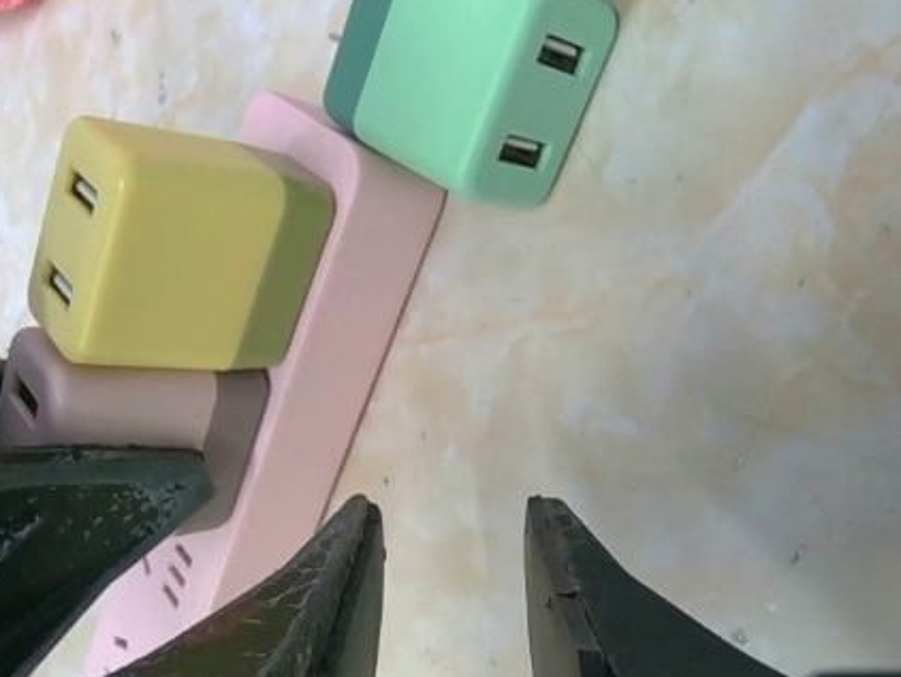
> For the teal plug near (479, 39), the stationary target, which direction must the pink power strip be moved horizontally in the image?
Right
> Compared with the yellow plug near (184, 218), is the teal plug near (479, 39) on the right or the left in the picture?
Right
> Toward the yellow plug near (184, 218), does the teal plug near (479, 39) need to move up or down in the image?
Down
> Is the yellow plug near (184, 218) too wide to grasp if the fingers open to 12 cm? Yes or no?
No
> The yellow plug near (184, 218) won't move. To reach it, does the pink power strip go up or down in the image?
Up
